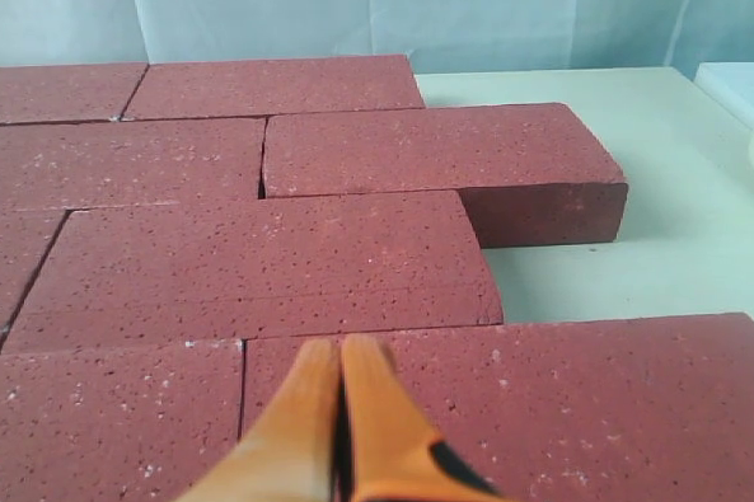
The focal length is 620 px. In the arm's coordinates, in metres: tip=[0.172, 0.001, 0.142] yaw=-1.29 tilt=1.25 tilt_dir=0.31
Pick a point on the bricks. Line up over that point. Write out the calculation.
Bricks: pixel (260, 262)
Spot straight below the gripper: below the picture
Offset right in the picture ≈ -0.051 m
Offset up in the picture ≈ 0.173 m
Picture right, in the arm's axes = (cos(yaw), sin(yaw)) = (cos(-1.29), sin(-1.29)) = (0.277, -0.961)
Picture up, in the arm's axes = (-sin(yaw), cos(yaw)) = (0.961, 0.277)
Move = offset right × picture right + offset up × picture up = -0.051 × (0.277, -0.961) + 0.173 × (0.961, 0.277) = (0.152, 0.097) m
Goal = tip + move = (0.172, 0.001) + (0.152, 0.097) = (0.324, 0.098) m
Length of the move = √(0.152² + 0.097²) = 0.180 m
Already lined up (within 0.02 m)? 0.180 ≥ 0.02, so no
